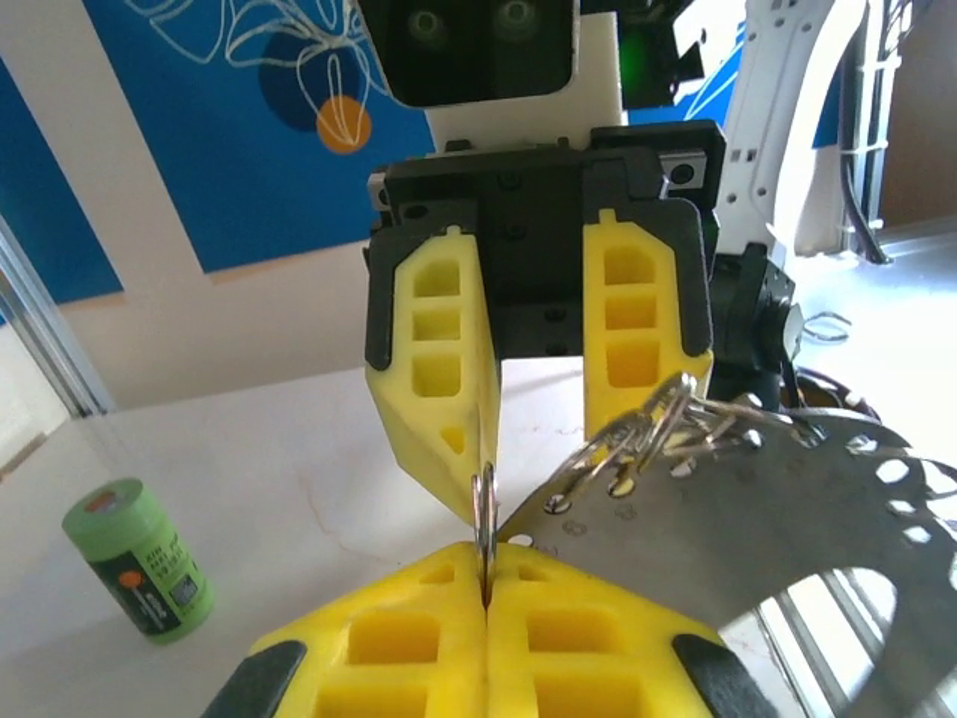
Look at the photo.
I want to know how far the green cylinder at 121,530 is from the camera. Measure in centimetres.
About 35.5 cm.
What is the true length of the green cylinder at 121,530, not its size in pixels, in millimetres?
About 115 mm.
